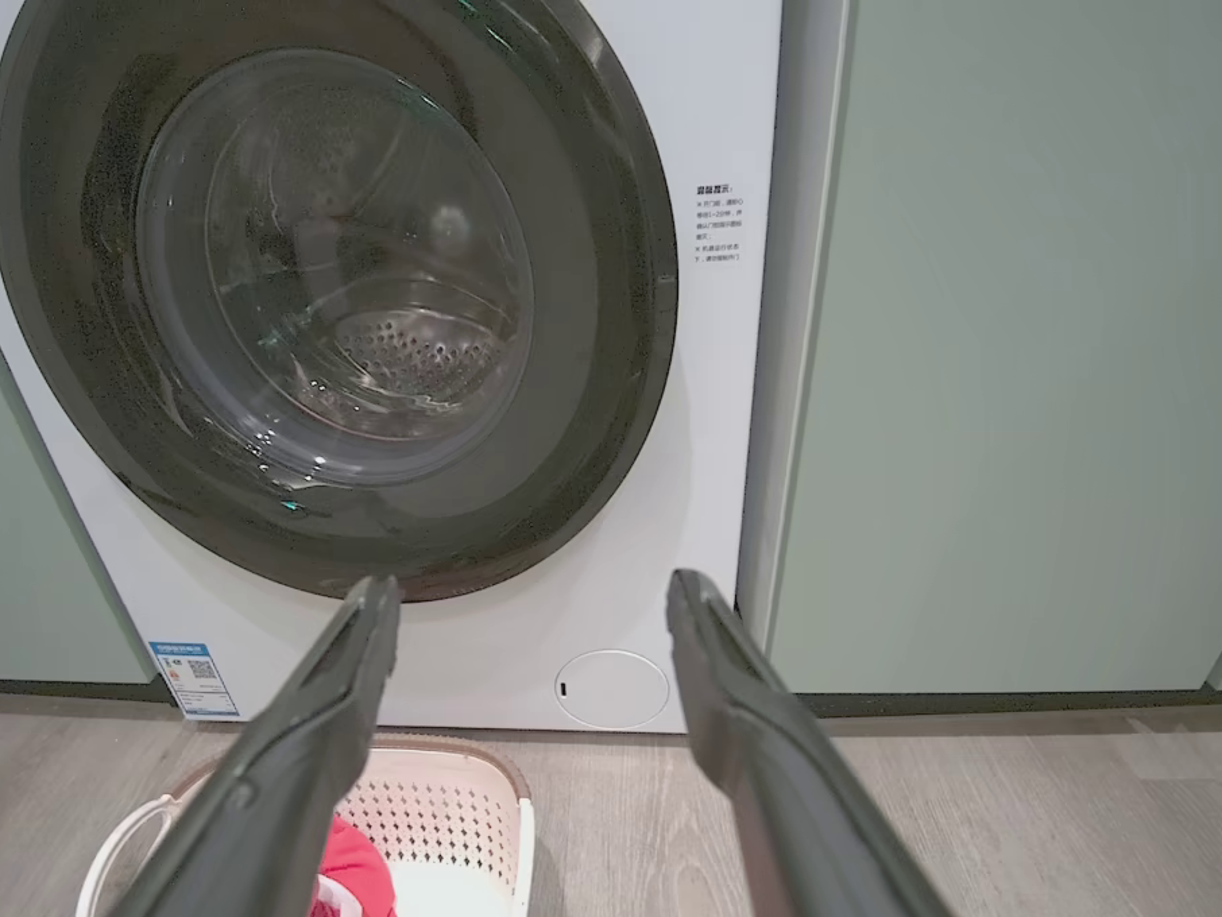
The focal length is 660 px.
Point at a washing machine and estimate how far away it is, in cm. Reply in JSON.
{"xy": [356, 227], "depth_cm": 47.9}
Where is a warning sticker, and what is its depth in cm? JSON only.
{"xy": [182, 658], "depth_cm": 69.8}
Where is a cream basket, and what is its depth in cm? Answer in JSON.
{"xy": [440, 807], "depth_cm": 55.5}
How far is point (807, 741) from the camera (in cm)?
7.0
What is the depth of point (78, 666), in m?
0.728
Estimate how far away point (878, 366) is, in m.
0.470
